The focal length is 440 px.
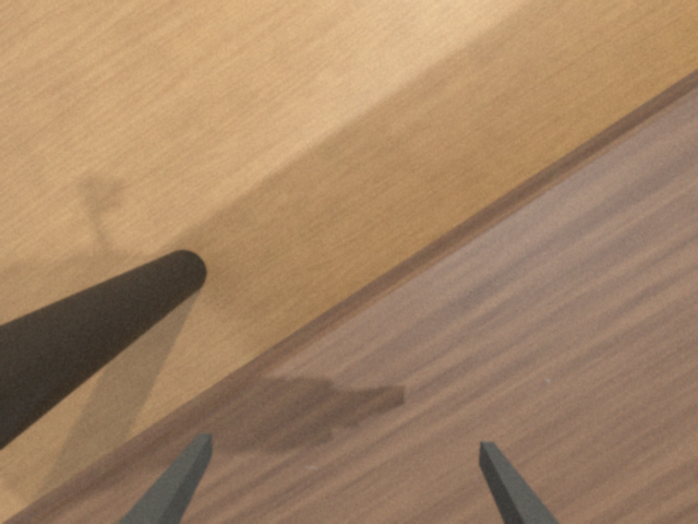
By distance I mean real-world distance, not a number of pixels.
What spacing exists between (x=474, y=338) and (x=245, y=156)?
2.417ft

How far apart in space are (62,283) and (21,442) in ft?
1.17

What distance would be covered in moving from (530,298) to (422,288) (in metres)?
0.05

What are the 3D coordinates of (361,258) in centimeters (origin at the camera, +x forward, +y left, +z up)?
(88.2, -2.5, 0.8)

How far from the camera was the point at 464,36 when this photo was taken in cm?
82.2

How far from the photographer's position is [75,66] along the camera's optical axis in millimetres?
794

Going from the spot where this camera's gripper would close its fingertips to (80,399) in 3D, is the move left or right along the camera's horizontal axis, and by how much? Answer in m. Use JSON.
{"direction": "left", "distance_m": 0.552}

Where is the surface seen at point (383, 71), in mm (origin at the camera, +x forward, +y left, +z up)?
(824, -65, 359)

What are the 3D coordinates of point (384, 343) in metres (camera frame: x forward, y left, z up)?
(0.183, -0.015, -0.034)

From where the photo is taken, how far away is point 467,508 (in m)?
0.20

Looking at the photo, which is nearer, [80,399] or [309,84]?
[309,84]

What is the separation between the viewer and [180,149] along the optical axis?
828mm

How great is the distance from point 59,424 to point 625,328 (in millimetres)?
1062

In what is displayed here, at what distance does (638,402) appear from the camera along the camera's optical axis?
194 millimetres

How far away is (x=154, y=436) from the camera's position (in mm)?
193

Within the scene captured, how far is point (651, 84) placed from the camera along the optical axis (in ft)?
2.81

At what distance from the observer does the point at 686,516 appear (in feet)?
0.67

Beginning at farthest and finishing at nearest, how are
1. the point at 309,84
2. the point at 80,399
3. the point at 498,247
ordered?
1. the point at 80,399
2. the point at 309,84
3. the point at 498,247

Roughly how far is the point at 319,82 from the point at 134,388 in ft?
2.35

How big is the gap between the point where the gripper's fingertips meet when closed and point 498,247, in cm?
9.8

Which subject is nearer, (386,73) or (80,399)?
(386,73)

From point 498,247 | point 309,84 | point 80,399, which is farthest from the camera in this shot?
point 80,399

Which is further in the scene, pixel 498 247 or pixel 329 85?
pixel 329 85

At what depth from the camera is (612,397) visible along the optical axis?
193mm

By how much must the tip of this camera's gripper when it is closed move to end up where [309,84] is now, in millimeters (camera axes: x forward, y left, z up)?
(680, 74, 392)

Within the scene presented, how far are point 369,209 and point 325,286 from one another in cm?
17.9
